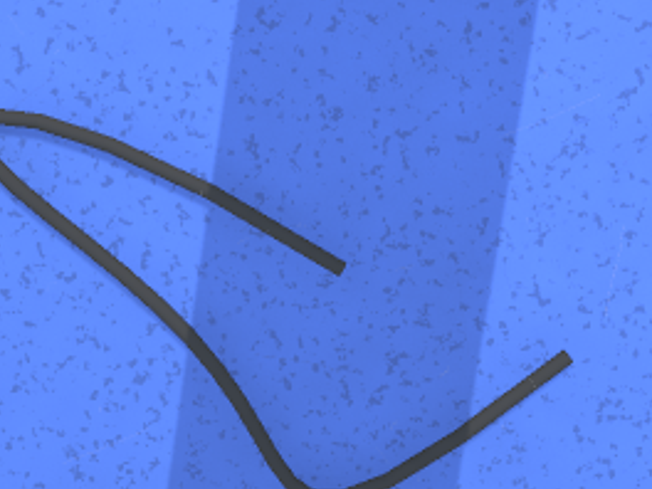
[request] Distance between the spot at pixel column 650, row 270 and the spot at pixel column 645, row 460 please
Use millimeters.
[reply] 66 mm
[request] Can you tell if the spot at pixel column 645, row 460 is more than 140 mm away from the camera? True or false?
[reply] true
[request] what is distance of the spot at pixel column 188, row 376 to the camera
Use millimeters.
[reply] 319 mm
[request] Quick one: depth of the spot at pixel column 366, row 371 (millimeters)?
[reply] 315 mm
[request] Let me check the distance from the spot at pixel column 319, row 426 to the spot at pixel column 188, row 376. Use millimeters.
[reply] 46 mm
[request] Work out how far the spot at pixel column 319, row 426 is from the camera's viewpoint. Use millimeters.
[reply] 322 mm
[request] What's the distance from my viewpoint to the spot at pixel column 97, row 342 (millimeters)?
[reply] 317 mm
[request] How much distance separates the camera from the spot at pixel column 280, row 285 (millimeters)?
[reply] 307 mm
